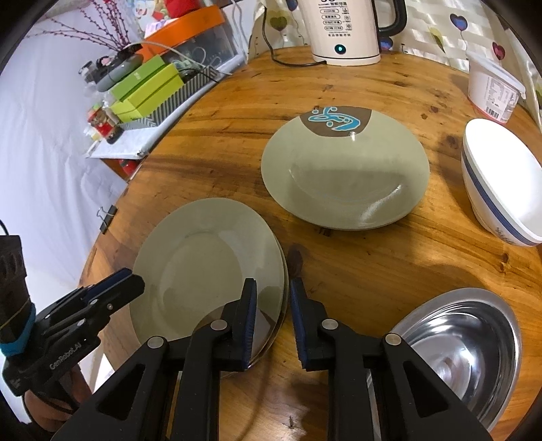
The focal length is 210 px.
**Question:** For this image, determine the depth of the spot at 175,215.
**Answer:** 180mm

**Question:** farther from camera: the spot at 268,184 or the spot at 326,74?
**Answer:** The spot at 326,74

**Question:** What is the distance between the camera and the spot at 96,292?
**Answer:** 134mm

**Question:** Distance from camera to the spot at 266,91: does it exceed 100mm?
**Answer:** Yes

